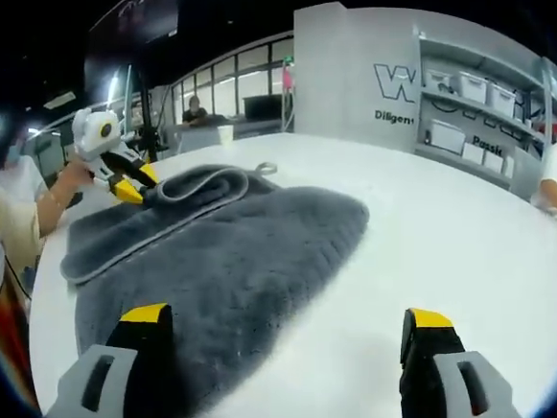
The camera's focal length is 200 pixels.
What depth would a depth sensor at the camera report for the towel at (242, 257)? Reply in plain English.
=> The camera sees the towel at (242, 257) at a depth of 0.189 m.
What's the distance to pixel (336, 58) from the camera position? Reply in plain English.
=> The camera sees pixel (336, 58) at a depth of 2.027 m.
Pixel (386, 218) — depth? Reply in plain English.
=> The z-distance from the camera to pixel (386, 218) is 0.262 m.
distance from camera to pixel (265, 76)? Reply in plain English.
=> From where the picture was taken, pixel (265, 76) is about 3.419 m away.
How far is pixel (305, 114) from where the picture was taken? Reply in plain English.
=> Judging by eye, pixel (305, 114) is 2.556 m from the camera.
ok so pixel (116, 295) and pixel (148, 187), which one is further away from the camera in this shot
Reply in plain English.
=> Of the two, pixel (116, 295) and pixel (148, 187), the farther is pixel (148, 187).
